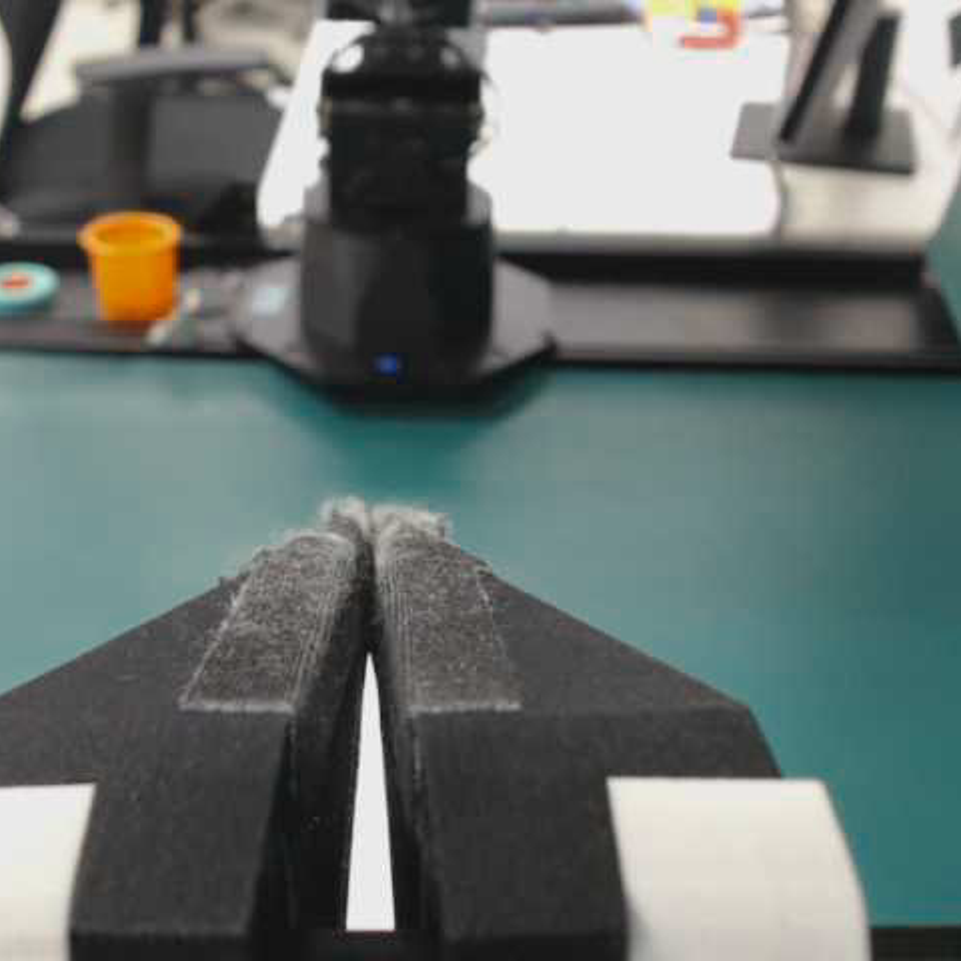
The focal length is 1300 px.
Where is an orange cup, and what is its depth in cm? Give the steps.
Position in the image: (131, 263)
Opposite edges: (89, 270), (179, 270)
Size in the image = 179 - 89 = 90 px
Actual size ≈ 5.6 cm
Distance from the camera = focal length · actual size / size in the image = 1300 · 5.6 / 90 = 80.9 cm
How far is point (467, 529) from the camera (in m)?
0.65
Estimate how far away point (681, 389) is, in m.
0.78
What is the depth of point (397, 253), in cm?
72.0
